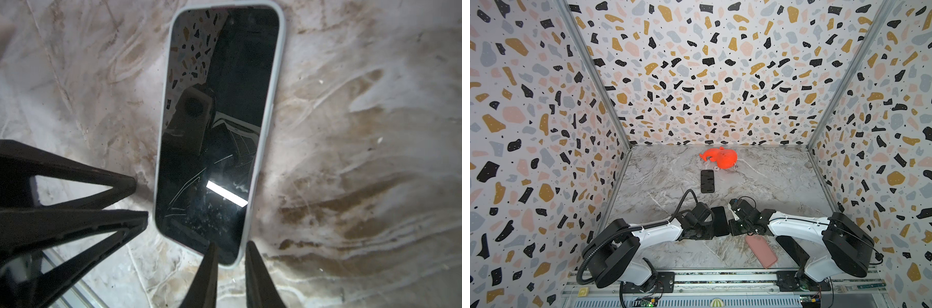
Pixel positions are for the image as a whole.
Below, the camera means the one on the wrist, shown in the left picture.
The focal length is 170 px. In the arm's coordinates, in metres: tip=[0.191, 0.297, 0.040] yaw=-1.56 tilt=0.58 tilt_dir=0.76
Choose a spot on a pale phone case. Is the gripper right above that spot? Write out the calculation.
Pale phone case: pixel (269, 112)
Spot straight below the gripper: (243, 233)
Offset right in the picture ≈ 0.017 m
Offset up in the picture ≈ 0.073 m
Picture right, in the arm's axes = (cos(yaw), sin(yaw)) = (cos(-1.56), sin(-1.56)) = (0.011, -1.000)
Picture up, in the arm's axes = (-sin(yaw), cos(yaw)) = (1.000, 0.011)
Move = offset right × picture right + offset up × picture up = 0.017 × (0.011, -1.000) + 0.073 × (1.000, 0.011) = (0.073, -0.016) m
New position = tip + move = (0.191, 0.297) + (0.073, -0.016) = (0.264, 0.281) m
Length of the move = √(0.073² + (-0.016)²) = 0.075 m
Lined up (within 0.02 m)? 0.075 ≥ 0.02, so no
